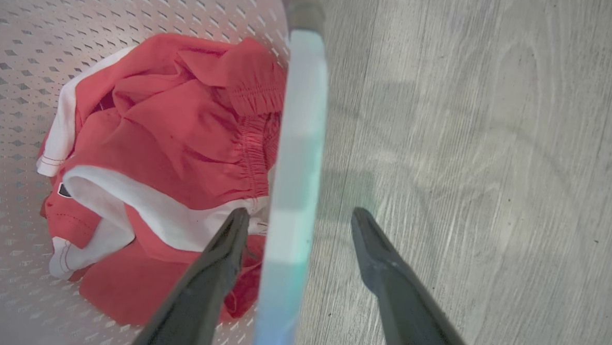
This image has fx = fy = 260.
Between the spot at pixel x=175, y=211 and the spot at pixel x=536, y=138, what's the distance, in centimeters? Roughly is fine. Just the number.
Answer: 26
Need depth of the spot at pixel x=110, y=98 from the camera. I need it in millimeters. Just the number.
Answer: 189
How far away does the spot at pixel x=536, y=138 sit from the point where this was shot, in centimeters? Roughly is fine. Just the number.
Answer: 19
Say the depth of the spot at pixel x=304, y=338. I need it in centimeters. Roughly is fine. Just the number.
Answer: 23
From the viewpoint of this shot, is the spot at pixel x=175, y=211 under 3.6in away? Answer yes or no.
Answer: no
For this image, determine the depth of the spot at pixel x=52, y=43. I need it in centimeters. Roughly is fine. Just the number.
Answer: 18
